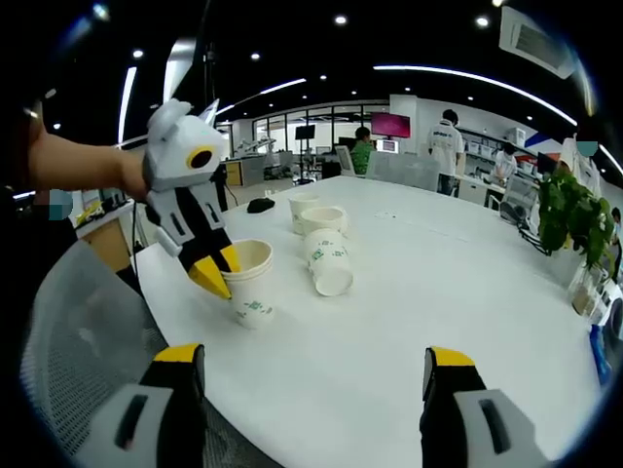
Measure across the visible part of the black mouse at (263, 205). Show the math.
Physical size ≈ 8.5 cm
Endpoints: (248, 205), (274, 205)
Size in pixels = 274 − 248 = 26 px
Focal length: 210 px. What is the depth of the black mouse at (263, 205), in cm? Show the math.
Depth = focal length × physical size / size in pixels = 210 × 8.5 / 26 = 68.7 cm
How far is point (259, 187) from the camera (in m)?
4.42
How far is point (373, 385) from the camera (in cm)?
16.6
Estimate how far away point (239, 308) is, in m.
0.22
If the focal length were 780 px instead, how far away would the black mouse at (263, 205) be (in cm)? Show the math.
Depth = focal length × physical size / size in pixels = 780 × 8.5 / 26 = 255.0 cm
